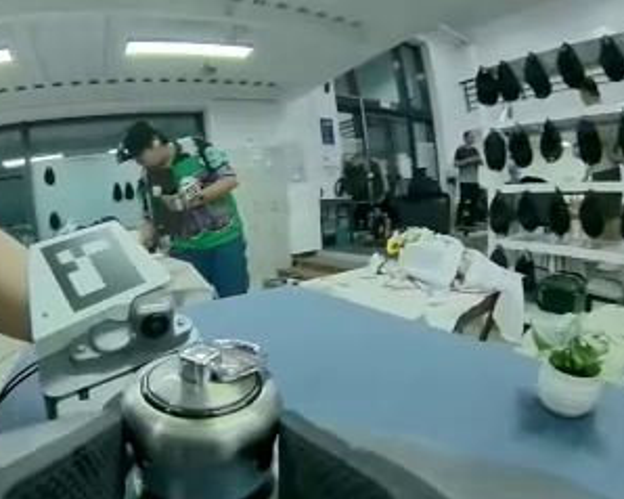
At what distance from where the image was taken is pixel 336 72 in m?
4.011

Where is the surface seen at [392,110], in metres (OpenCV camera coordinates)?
(1.585, -2.546, 5.907)

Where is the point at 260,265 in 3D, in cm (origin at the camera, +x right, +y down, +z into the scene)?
(-67.9, 21.1, 426.9)

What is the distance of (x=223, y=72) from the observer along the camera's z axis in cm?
390.8

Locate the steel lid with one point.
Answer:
(197, 432)

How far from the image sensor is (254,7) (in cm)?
251.8

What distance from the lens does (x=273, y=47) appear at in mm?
3446

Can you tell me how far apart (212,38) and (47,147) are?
2688 mm

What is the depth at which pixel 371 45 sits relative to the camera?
3.386 m

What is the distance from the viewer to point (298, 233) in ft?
15.556

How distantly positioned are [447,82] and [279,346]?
692.0cm

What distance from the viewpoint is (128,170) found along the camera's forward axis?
3.937 metres

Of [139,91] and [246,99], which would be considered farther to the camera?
[246,99]

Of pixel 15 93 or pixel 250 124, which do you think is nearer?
pixel 15 93

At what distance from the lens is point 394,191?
20.126ft

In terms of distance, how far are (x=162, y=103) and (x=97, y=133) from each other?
40.70 inches

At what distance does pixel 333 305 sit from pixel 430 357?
25.0cm

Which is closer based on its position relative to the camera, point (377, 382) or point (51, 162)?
point (377, 382)
